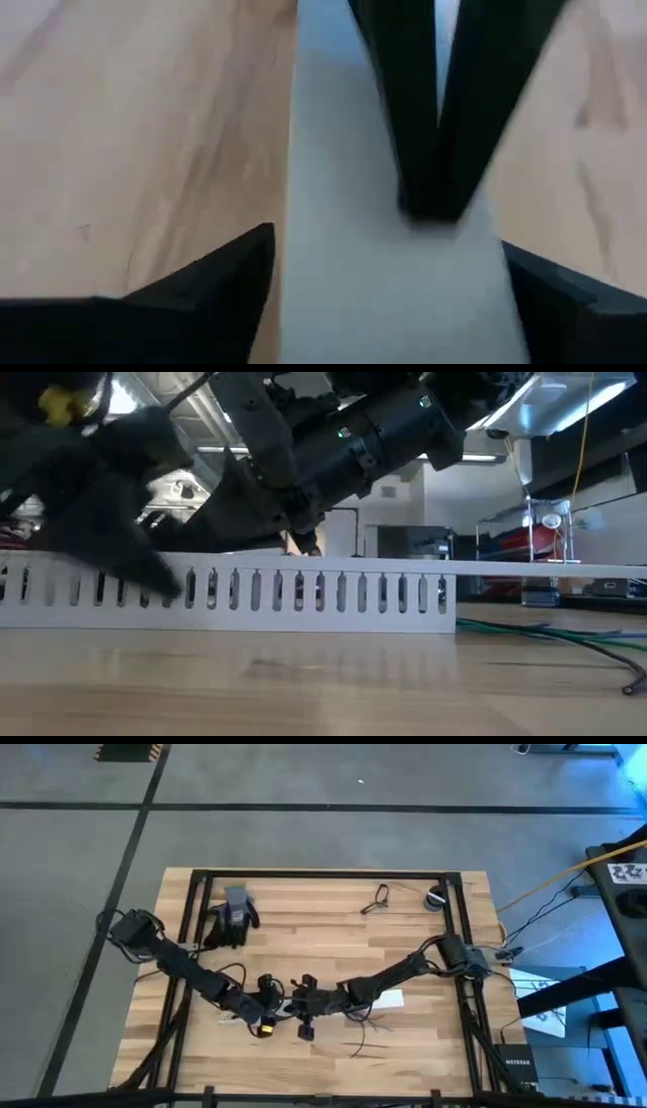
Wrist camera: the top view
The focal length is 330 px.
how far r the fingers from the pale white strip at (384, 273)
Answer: Distance is 35 millimetres.
